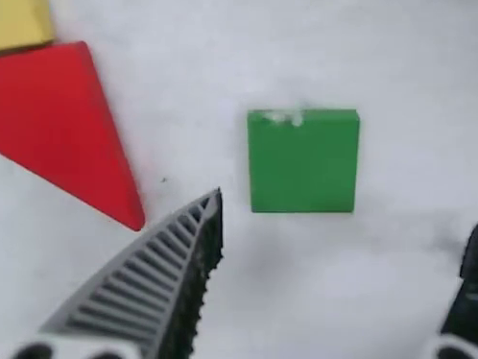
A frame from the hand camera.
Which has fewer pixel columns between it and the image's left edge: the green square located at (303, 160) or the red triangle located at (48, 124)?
the red triangle
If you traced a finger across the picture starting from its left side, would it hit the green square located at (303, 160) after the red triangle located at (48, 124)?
yes
